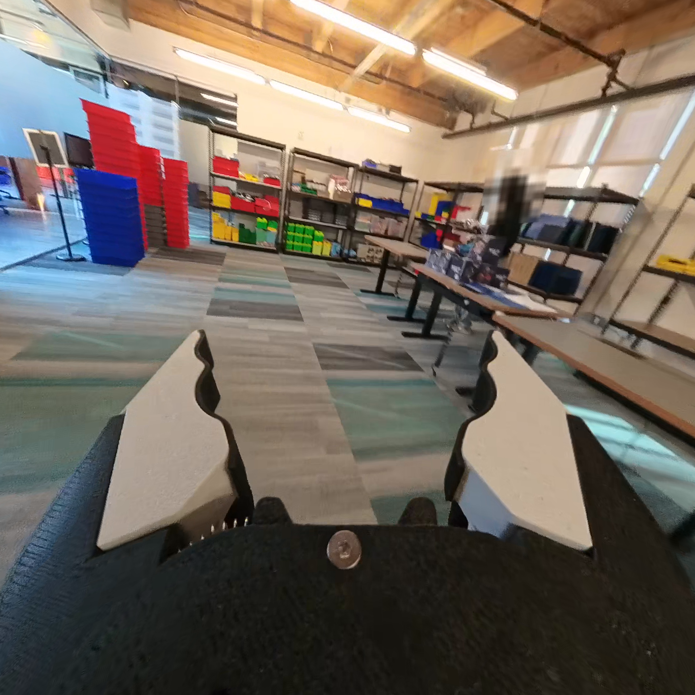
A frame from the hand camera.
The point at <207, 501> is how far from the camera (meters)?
Estimated at 0.064 m.
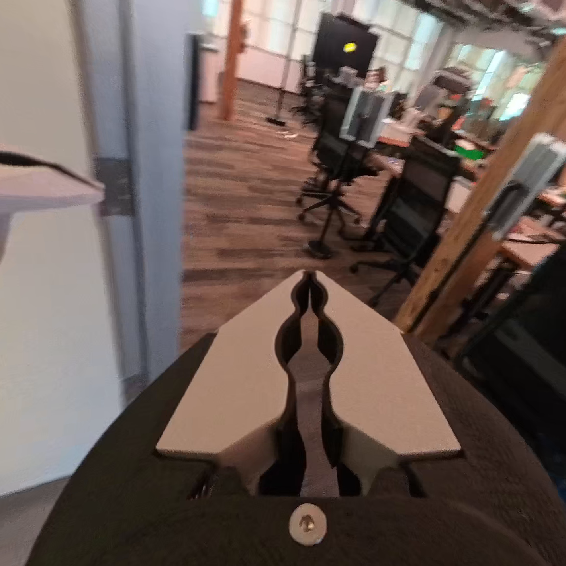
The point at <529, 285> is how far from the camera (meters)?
Estimated at 0.946 m.
